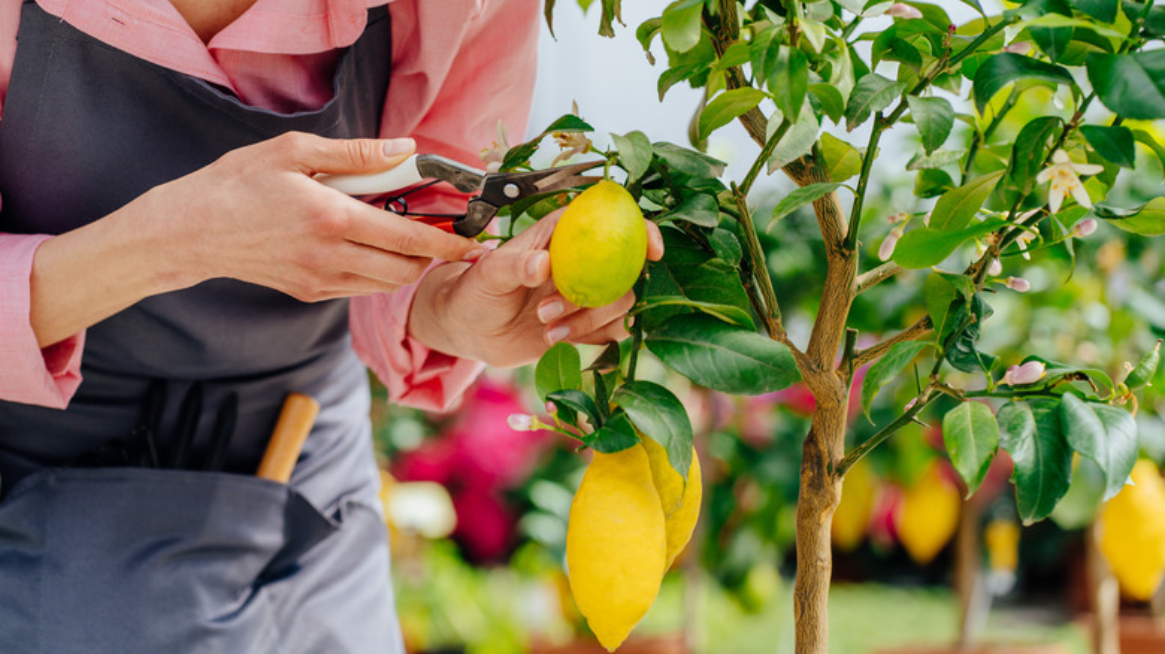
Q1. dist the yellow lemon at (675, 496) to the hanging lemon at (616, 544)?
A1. 2.5 inches.

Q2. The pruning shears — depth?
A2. 32.3 inches.

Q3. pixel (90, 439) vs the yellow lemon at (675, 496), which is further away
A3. Pixel (90, 439).

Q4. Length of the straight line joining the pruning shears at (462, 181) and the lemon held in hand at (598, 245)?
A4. 5.4 inches.

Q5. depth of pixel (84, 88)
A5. 35.8 inches.

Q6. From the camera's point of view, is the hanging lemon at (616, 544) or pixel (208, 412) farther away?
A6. Pixel (208, 412).

